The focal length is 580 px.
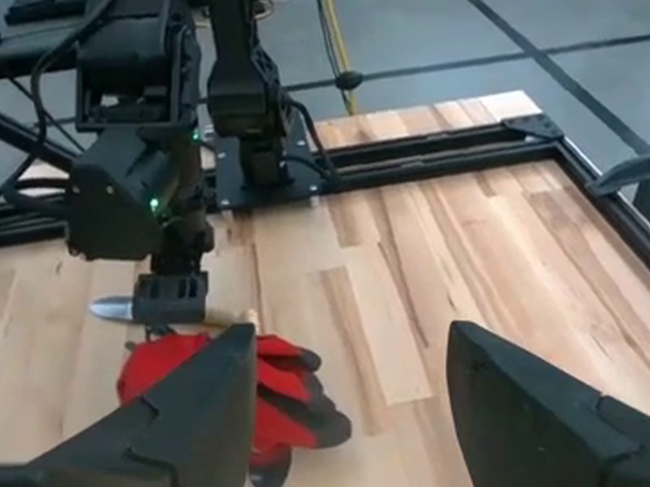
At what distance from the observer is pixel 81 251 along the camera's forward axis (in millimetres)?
375

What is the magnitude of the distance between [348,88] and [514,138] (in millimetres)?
623

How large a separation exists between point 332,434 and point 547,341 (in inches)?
8.88

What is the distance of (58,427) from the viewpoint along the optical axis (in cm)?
49.3

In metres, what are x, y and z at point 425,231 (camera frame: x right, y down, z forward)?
(0.112, -0.013, 0.657)

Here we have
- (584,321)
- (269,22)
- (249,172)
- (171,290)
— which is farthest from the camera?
(269,22)

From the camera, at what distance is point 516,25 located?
3.245 m

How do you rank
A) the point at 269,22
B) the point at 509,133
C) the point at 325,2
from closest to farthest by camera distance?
the point at 509,133 → the point at 325,2 → the point at 269,22

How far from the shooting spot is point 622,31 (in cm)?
309.7

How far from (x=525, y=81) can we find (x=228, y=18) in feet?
8.121

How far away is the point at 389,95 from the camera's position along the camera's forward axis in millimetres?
2744

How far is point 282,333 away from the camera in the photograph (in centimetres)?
55.6

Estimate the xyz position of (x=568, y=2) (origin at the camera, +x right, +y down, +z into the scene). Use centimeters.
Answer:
(142.2, -141.0, 344.6)

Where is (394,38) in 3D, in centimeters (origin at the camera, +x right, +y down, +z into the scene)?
(38.2, -113.4, 323.2)

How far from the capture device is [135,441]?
0.199 ft

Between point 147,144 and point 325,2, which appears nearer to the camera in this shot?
point 147,144

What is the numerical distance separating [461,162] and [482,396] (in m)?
0.668

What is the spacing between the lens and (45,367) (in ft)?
1.778

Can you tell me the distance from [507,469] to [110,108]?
0.372 meters

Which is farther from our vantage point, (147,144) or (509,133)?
(509,133)

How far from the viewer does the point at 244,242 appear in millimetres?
662

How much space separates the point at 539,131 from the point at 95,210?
593 millimetres
